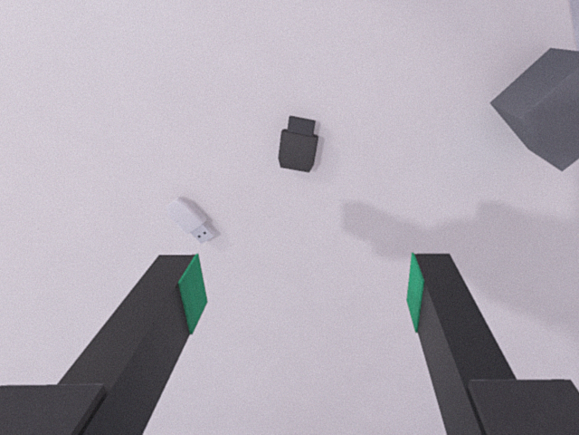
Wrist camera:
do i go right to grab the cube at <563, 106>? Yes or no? yes
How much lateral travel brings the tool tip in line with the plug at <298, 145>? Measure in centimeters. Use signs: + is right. -1.2
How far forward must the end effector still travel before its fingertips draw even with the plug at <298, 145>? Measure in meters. 0.111
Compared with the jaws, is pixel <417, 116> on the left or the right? right
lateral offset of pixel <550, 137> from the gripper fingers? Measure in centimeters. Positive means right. +12.5
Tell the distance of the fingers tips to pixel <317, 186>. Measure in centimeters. 12.0
